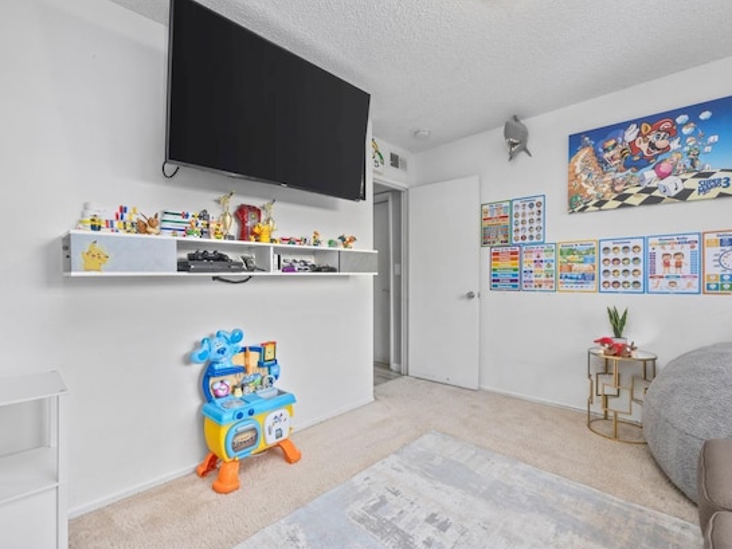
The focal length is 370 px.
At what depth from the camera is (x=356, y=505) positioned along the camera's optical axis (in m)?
1.70

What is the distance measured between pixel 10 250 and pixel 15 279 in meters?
0.12

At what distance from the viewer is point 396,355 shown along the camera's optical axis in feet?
13.7

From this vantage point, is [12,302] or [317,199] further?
[317,199]

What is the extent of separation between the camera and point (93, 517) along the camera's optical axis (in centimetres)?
164

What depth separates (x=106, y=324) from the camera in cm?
174

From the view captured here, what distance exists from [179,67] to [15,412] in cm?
161

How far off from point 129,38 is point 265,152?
2.66 feet

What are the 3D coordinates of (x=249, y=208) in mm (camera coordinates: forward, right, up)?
(2184, -689, 389)

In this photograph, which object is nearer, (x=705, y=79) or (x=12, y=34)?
(x=12, y=34)

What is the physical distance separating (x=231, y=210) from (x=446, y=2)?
61.1 inches

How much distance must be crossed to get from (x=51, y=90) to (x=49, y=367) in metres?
1.20

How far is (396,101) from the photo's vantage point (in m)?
2.79

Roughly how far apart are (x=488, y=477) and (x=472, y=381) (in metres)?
1.49

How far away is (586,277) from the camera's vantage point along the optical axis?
281 centimetres

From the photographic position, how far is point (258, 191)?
2304 mm

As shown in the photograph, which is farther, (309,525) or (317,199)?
(317,199)

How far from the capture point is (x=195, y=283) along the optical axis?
79.6 inches

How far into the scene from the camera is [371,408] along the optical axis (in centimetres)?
294

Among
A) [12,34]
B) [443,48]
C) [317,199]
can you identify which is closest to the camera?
[12,34]

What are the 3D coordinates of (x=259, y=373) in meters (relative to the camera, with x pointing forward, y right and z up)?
(2.19, -0.63, -0.59)

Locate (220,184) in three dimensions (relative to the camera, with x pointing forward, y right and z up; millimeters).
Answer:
(2135, -837, 520)

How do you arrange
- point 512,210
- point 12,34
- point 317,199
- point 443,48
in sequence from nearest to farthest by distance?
point 12,34 < point 443,48 < point 317,199 < point 512,210
